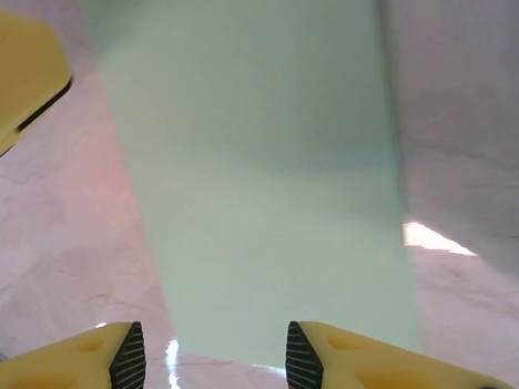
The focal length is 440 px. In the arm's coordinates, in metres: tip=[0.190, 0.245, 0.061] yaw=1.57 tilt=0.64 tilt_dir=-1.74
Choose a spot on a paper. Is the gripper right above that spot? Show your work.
Paper: at (257, 156)
Going straight down, the gripper lands at: (317, 243)
Error right in the picture ≈ -0.021 m
Error up in the picture ≈ 0.024 m
Picture right, in the arm's axes = (cos(yaw), sin(yaw)) = (cos(1.57), sin(1.57)) = (0.001, 1.000)
Picture up, in the arm's axes = (-sin(yaw), cos(yaw)) = (-1.000, 0.001)
Move = error right * picture right + error up * picture up = -0.021 * (0.001, 1.000) + 0.024 * (-1.000, 0.001) = (-0.024, -0.021) m
New position = tip + move = (0.190, 0.245) + (-0.024, -0.021) = (0.166, 0.224) m
Distance to move = sqrt((-0.024)^2 + (-0.021)^2) = 0.032 m
Lined up (within 0.02 m)? 0.032 >= 0.02, so no
